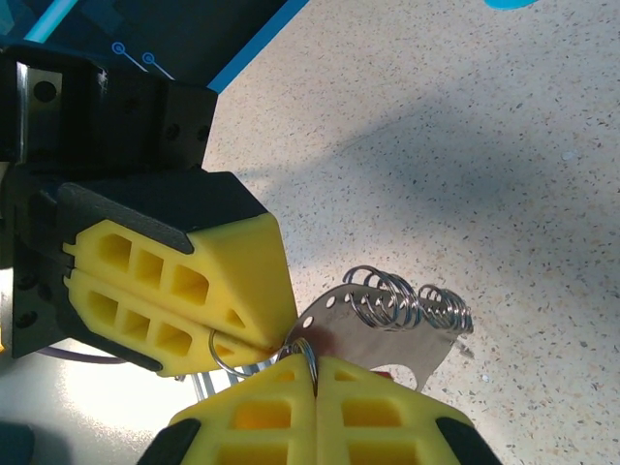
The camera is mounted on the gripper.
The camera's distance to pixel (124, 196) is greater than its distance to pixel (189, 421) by 0.04 m.
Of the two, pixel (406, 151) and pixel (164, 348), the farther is pixel (406, 151).
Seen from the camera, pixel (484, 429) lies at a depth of 0.24 m.
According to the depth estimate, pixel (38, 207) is 0.10 m from the camera.
